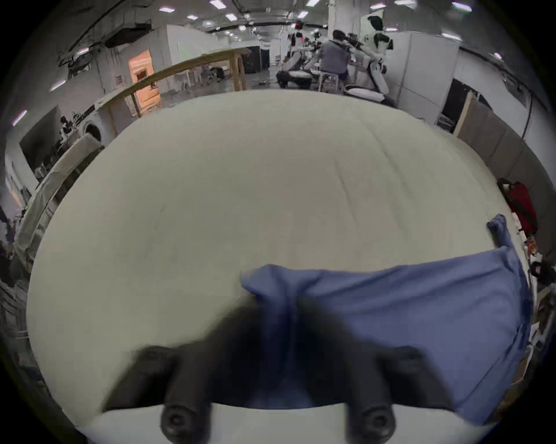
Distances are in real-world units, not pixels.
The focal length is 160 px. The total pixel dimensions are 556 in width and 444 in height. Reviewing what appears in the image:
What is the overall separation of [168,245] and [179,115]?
53.8 cm

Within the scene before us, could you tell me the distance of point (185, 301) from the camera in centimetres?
11.0

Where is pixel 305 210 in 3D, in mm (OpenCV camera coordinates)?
(27, -12, 163)

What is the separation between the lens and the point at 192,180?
197mm

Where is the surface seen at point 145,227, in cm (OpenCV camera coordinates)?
(-15.8, 0.5, 15.4)

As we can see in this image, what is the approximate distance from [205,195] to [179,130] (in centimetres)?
29.9

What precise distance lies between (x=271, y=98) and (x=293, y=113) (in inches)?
7.97

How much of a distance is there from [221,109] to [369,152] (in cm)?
42.2

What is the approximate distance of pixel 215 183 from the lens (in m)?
0.19

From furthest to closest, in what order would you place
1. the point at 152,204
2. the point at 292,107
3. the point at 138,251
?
the point at 292,107 → the point at 152,204 → the point at 138,251

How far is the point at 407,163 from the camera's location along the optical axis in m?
0.23

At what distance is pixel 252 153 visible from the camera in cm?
22.8

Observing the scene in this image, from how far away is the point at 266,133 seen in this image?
27.1cm

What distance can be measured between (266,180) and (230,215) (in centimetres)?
6.2

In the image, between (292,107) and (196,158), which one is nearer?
(196,158)

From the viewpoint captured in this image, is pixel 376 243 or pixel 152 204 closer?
pixel 376 243

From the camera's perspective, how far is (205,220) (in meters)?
0.16

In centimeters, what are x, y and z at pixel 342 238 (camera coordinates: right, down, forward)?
(5.9, 1.4, 14.4)

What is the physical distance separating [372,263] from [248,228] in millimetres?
117

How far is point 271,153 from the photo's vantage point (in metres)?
0.23

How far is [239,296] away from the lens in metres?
0.11

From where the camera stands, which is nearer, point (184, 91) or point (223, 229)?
point (223, 229)

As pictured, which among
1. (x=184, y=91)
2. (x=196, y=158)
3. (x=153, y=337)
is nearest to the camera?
(x=153, y=337)
